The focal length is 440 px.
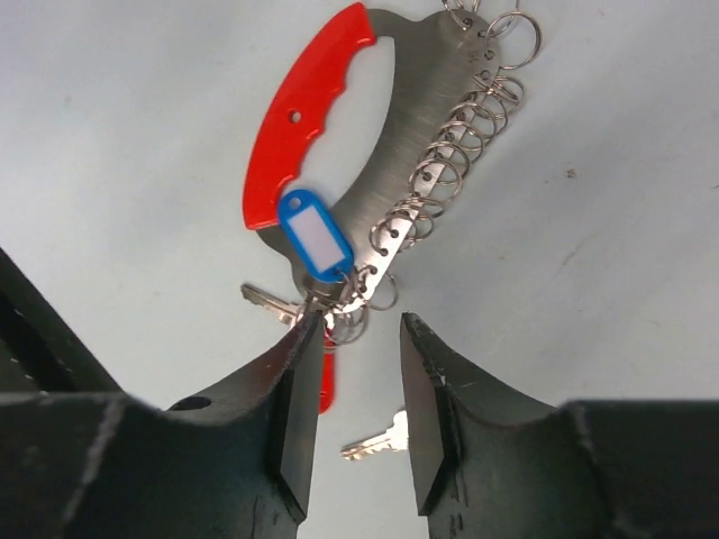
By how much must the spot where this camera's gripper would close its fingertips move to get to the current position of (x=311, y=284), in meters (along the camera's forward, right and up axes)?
(0.067, -0.025, 0.011)

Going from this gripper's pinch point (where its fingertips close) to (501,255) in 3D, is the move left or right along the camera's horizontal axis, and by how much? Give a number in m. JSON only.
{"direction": "right", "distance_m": 0.063}

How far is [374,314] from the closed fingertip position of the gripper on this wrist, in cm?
6.4

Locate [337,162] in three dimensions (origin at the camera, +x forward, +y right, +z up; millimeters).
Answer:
(211, -13, 53)

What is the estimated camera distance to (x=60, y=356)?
0.258 metres

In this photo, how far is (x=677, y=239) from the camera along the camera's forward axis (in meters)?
0.183

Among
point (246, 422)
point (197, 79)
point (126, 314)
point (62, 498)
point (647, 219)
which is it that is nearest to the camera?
point (62, 498)

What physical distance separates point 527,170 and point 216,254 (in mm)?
157

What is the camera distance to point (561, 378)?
0.197 metres

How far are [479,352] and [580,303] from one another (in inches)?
1.94

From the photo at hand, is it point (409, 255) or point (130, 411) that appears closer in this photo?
point (130, 411)

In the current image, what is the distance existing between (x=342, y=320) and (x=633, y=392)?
0.135m

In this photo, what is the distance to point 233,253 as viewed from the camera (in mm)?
226

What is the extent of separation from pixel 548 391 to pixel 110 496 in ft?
0.655

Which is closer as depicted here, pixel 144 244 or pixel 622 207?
pixel 622 207

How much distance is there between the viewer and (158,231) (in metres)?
0.234

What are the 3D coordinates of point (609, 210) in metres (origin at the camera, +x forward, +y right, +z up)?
(0.188, 0.105, 0.026)

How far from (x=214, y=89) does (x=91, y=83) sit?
0.074 metres

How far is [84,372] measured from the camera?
0.837 ft

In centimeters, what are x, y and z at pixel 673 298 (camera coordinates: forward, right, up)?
(18.5, 13.2, -1.1)

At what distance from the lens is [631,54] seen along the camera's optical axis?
0.181 meters

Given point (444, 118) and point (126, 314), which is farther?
point (126, 314)

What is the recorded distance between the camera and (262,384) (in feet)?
0.283

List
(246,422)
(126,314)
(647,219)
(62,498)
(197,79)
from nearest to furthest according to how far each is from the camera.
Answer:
(62,498) → (246,422) → (647,219) → (197,79) → (126,314)

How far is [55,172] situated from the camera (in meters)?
0.245

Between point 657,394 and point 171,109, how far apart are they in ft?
0.884

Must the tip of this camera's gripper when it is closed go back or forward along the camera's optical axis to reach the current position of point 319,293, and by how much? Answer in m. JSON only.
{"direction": "forward", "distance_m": 0.066}
